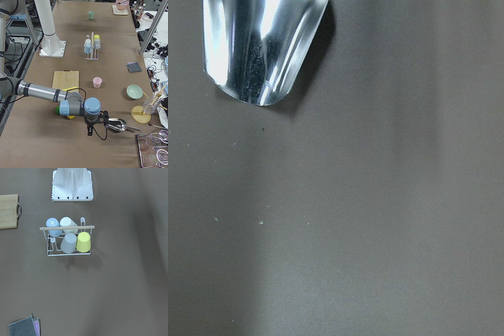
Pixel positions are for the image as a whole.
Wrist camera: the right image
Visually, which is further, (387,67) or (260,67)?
(387,67)

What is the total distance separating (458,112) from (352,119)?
91mm

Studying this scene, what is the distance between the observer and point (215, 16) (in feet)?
0.798

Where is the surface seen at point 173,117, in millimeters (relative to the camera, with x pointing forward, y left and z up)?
(267, 137, 43)

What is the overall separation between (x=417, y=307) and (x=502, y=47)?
234mm

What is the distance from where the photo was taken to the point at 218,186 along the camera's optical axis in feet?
0.888

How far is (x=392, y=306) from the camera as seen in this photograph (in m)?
0.282

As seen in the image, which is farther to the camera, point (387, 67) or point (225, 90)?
point (387, 67)

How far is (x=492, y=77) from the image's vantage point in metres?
0.284

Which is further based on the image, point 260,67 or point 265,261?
point 265,261

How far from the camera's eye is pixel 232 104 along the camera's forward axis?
27.0 centimetres

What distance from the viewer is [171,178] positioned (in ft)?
0.879

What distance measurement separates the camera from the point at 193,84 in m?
0.268

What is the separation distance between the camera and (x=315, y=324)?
10.93 inches

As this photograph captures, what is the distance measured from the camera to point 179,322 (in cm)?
27.1

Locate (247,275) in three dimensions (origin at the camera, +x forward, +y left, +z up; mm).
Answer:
(274, 76, -92)

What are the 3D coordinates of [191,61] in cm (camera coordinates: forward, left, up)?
(26.7, 12.2, 9.1)

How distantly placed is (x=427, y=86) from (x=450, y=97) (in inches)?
0.84

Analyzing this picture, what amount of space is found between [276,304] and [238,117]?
0.163 metres

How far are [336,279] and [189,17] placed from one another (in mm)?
256

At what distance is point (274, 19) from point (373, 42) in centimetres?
8.5
